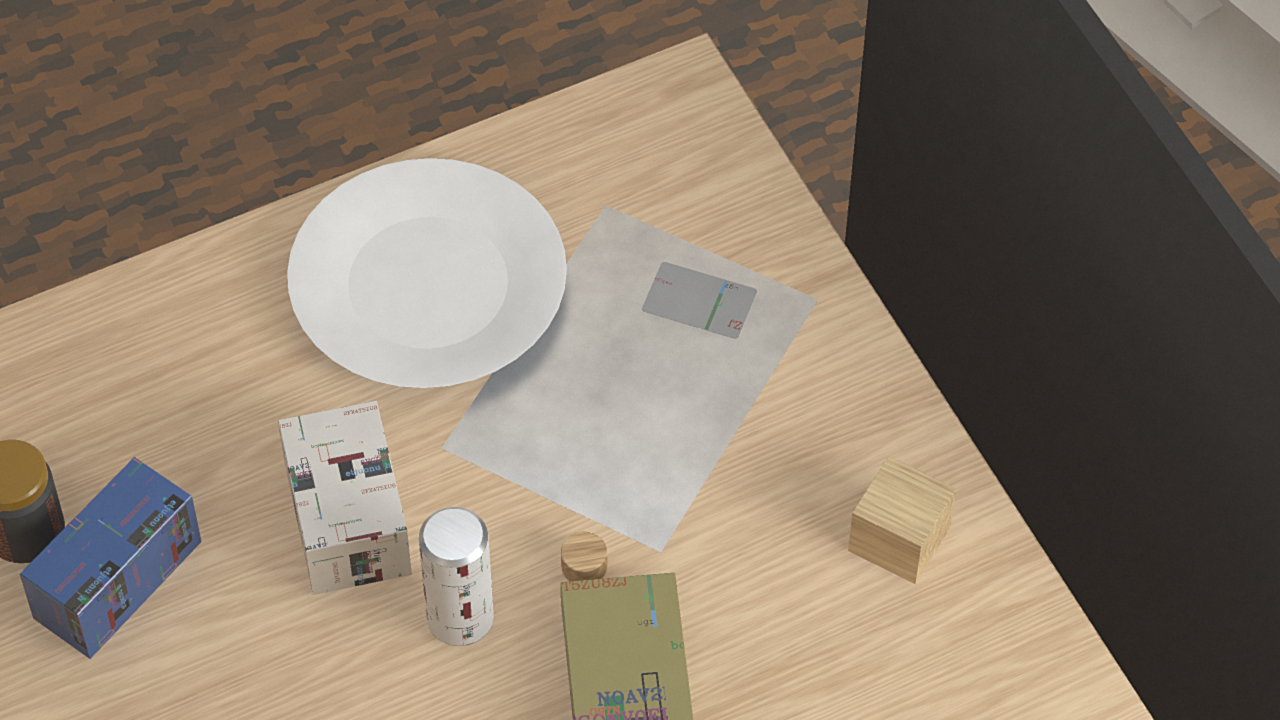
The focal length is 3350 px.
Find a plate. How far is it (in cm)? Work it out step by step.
Pixel: (427, 273)
Opposite edges: (288, 284), (565, 261)
Apparent size = √((565 - 288)² + (284 - 261)²) = 278 px
Real size ≈ 23.4 cm
Depth = focal length × real size / apparent size = 3350 × 23.4 / 278 = 282.0 cm
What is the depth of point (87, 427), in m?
2.756
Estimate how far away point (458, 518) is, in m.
2.555
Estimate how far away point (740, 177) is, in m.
2.899
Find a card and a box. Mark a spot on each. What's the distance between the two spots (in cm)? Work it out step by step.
Card: pixel (699, 300), depth ≈ 282.7 cm
Box: pixel (111, 557), depth ≈ 260.5 cm
Offset in the image plane ≈ 50.5 cm
Depth offset = 282.7 - 260.5 = 22.2 cm
Distance = √(offset in the image plane² + depth offset²) = √(50.5² + 22.2²) = 55.2 cm
